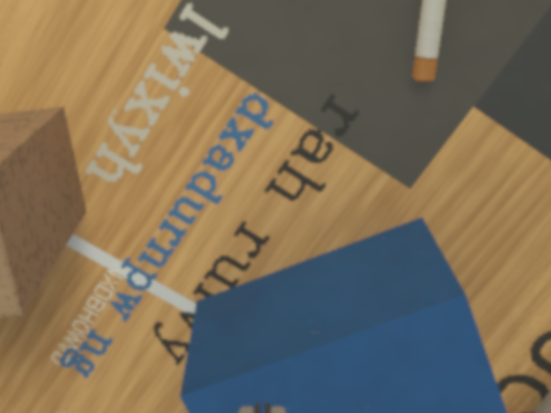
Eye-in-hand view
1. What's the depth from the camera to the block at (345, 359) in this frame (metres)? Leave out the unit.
0.255
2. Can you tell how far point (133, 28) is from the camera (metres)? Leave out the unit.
0.282
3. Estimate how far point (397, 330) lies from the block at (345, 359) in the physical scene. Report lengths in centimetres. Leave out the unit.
2.1
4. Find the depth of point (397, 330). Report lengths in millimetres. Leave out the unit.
251
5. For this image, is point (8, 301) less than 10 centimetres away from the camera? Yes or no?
No.
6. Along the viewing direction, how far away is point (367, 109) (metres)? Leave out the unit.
0.295
